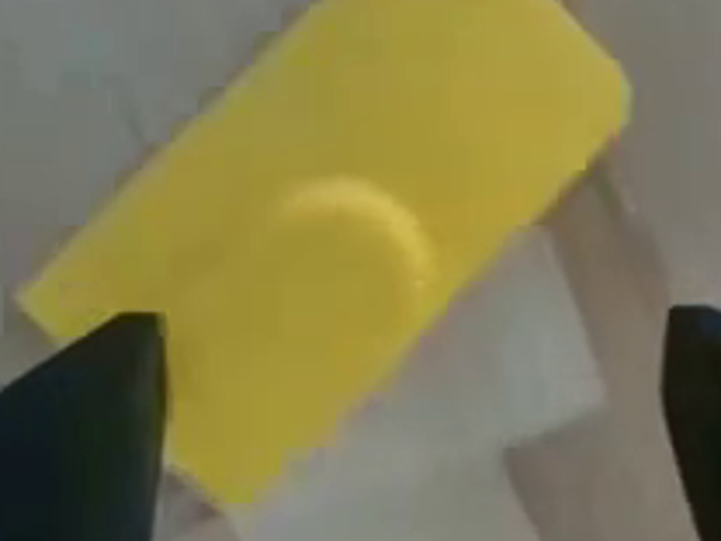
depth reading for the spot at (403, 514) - 12.7 cm.
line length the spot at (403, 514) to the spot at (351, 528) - 0.6 cm.
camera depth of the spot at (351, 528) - 12.6 cm.
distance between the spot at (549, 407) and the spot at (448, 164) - 3.1 cm.
